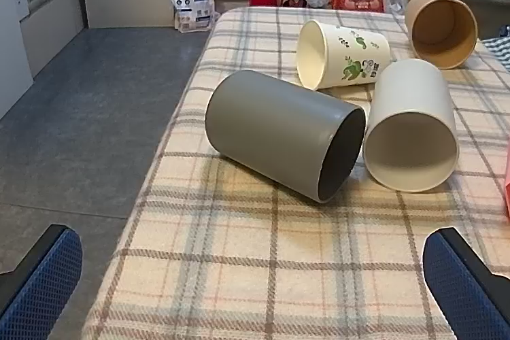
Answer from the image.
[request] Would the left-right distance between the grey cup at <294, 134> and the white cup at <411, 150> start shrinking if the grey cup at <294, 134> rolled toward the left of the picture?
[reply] No
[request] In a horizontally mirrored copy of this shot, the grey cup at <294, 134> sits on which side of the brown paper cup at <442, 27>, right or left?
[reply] Right
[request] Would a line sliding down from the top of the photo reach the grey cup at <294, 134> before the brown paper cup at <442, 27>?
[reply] No
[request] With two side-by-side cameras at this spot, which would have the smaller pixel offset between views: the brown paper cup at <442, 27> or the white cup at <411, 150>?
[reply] The brown paper cup
